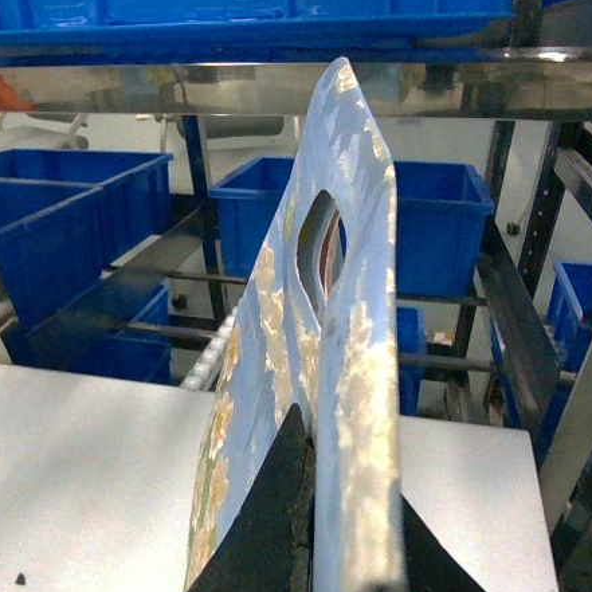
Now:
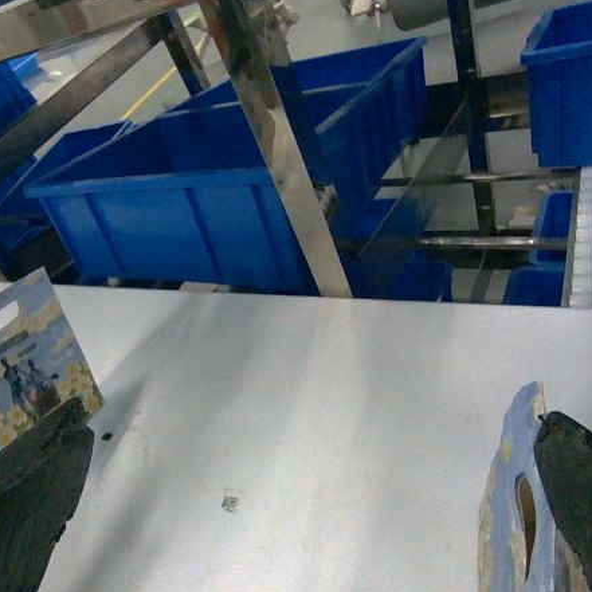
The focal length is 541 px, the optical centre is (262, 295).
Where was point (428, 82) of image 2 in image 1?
[172, 191]
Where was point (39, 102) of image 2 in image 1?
out of view
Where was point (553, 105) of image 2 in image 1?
[234, 230]
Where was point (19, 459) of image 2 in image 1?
on the gripper
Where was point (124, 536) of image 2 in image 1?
out of view
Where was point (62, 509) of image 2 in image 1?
on the gripper
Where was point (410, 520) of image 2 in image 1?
out of view
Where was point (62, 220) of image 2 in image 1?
out of view
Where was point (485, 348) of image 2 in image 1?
[91, 413]
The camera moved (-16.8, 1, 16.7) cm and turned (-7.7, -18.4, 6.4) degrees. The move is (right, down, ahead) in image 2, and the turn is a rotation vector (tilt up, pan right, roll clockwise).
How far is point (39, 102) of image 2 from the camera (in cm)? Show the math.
In image 1: out of view, so can't triangulate
Estimated depth ≈ 102.1 cm
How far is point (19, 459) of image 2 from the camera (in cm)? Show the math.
In image 1: it moves with the camera, so can't triangulate
Estimated depth ≈ 8.0 cm
